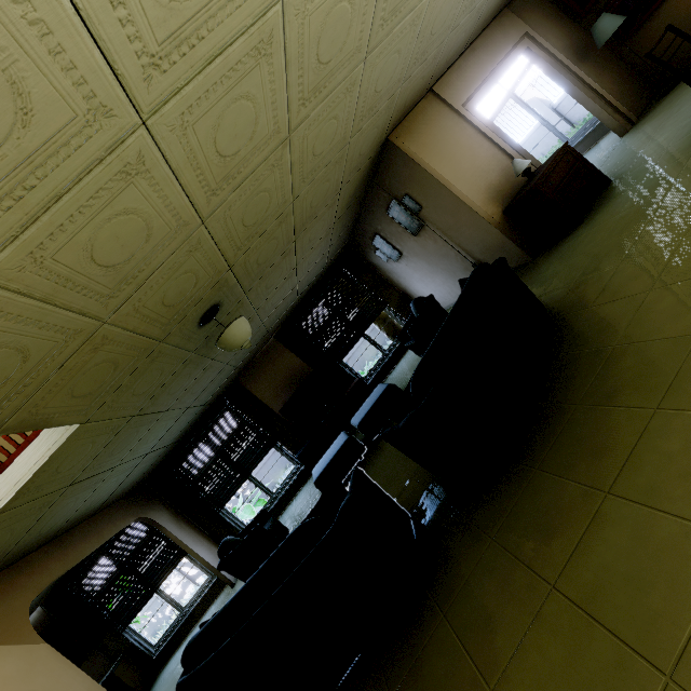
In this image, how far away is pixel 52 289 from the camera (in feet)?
6.08

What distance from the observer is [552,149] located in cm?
1498

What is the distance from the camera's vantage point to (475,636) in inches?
67.0

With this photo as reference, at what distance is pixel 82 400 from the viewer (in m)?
2.91

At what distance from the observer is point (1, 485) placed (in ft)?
9.93

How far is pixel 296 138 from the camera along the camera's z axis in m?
2.91

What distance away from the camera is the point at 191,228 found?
2.53m

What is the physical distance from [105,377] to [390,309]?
6797 mm

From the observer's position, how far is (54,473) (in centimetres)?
343

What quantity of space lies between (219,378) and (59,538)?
3206 millimetres

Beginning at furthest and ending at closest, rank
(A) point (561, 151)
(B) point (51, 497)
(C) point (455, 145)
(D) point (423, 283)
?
(D) point (423, 283) > (C) point (455, 145) > (A) point (561, 151) > (B) point (51, 497)

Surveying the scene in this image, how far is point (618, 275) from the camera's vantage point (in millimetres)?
2865

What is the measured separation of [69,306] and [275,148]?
1.85 meters

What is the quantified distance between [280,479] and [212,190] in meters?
12.6

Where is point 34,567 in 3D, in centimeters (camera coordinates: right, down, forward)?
(-390, 278, 433)

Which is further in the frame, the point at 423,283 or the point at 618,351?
the point at 423,283

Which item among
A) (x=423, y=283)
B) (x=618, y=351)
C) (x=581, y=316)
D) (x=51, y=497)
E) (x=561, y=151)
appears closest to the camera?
(x=618, y=351)

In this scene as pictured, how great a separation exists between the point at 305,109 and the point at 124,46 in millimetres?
1630

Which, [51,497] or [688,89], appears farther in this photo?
[688,89]

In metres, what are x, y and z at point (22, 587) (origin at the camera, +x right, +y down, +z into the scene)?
(-3.77, 2.82, 4.02)

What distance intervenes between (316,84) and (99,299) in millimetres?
2200

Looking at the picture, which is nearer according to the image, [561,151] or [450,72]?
[561,151]

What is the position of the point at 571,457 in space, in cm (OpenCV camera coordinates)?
(129, 64, 197)
